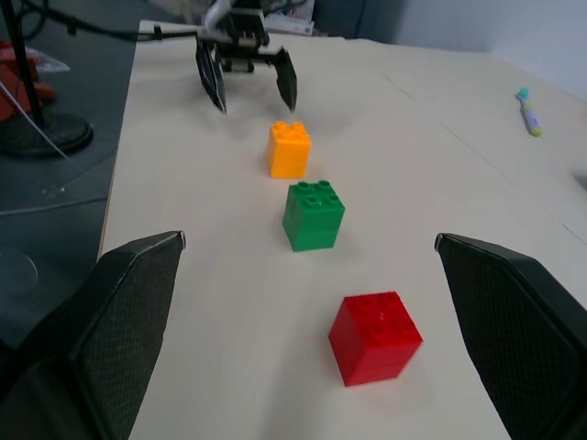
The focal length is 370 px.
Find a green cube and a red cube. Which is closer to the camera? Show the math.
Green cube: at (313, 213), depth ≈ 23.2 cm
Red cube: at (373, 336), depth ≈ 16.3 cm
Depths: 16.3 < 23.2
Closer: red cube
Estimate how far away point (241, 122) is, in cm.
38.3
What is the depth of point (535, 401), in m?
0.062
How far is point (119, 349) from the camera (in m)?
0.063
